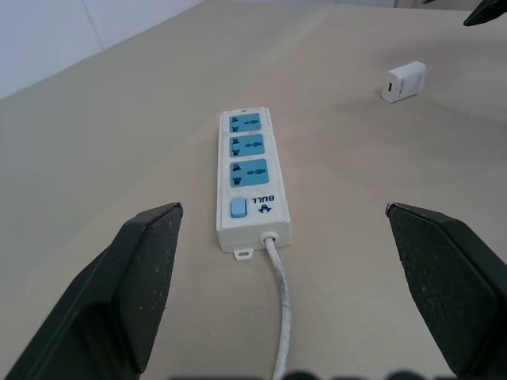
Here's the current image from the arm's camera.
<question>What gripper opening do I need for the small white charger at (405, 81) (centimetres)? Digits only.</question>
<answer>5</answer>
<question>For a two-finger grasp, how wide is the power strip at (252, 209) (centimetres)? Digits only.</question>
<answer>6</answer>
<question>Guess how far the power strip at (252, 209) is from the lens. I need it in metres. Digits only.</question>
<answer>0.25</answer>
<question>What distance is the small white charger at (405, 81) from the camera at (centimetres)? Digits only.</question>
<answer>37</answer>
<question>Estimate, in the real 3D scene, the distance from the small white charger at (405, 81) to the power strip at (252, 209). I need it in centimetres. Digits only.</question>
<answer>27</answer>
